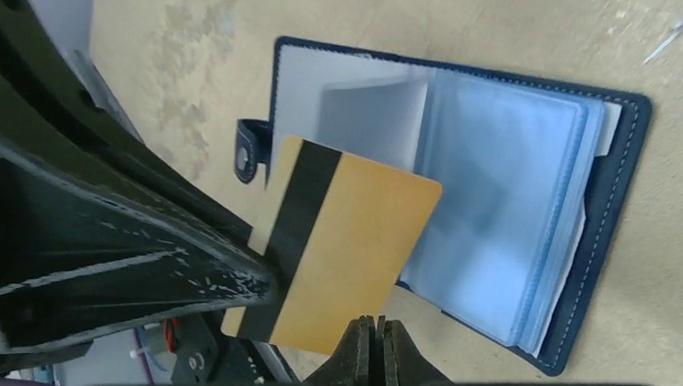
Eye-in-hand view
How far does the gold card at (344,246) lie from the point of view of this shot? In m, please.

0.165 metres

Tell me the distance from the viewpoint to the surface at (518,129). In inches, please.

6.6 inches

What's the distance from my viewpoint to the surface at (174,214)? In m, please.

0.148 metres

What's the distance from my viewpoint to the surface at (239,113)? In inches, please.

12.7 inches

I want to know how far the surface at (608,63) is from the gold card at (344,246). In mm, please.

107 millimetres

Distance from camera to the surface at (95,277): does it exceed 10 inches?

no

